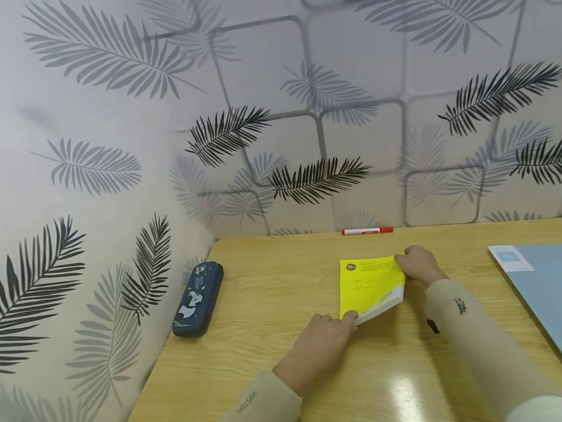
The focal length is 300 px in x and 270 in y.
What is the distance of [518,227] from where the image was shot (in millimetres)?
731

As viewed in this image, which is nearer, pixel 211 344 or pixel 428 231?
pixel 211 344

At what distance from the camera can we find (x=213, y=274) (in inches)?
30.87

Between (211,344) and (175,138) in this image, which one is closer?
(211,344)

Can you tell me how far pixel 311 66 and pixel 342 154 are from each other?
226 mm

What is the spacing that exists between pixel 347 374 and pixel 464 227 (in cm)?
51.9

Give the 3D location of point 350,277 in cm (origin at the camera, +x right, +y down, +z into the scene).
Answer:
(16.6, 17.5, 70.8)

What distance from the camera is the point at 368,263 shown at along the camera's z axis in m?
0.731

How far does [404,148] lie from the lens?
70.4 centimetres

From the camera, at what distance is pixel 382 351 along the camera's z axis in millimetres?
558

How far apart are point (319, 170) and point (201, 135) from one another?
30.3 centimetres

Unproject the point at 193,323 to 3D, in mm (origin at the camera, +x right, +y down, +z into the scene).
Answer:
(-188, 270, 675)

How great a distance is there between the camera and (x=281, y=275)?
30.37 inches

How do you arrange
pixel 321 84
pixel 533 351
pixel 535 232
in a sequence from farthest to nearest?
pixel 535 232
pixel 321 84
pixel 533 351

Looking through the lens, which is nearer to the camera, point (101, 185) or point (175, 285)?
point (101, 185)

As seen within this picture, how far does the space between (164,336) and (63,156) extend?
446 mm

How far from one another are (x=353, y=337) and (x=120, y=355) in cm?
42.8

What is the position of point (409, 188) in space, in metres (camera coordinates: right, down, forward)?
(0.337, -0.066, 0.766)

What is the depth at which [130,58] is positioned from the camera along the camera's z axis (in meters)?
0.625

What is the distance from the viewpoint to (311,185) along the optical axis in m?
0.804

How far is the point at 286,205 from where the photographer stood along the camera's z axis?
2.814ft

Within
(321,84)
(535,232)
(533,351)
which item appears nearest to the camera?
(533,351)

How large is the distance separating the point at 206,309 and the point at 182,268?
154 mm
